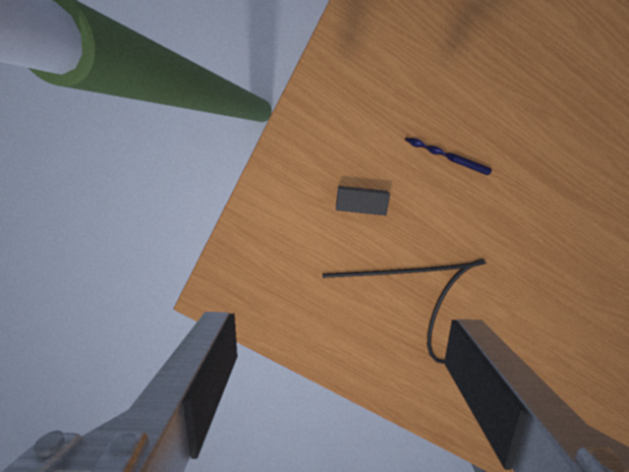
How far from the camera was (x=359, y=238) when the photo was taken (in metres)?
0.377

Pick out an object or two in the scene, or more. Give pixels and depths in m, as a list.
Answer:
- block (362, 201): 0.339 m

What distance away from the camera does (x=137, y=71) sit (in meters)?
0.378

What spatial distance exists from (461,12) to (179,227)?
1.380 metres

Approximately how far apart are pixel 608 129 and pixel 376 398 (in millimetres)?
458

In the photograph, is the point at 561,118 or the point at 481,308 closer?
the point at 561,118

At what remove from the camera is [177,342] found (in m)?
1.631

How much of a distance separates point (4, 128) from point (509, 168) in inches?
75.07

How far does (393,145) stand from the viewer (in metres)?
0.338

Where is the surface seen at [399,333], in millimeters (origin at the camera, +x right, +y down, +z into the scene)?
(122, 140, 421)

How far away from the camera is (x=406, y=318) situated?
16.21 inches

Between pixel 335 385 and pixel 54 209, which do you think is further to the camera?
pixel 54 209

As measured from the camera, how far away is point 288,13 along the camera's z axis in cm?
110.0

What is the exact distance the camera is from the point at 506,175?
0.342 metres

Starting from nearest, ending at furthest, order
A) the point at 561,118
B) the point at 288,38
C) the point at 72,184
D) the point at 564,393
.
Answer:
1. the point at 561,118
2. the point at 564,393
3. the point at 288,38
4. the point at 72,184

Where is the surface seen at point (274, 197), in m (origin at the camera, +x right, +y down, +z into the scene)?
(-0.050, -0.048, 0.366)

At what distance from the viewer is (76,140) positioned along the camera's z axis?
51.08 inches

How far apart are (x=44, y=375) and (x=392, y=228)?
237.5 cm
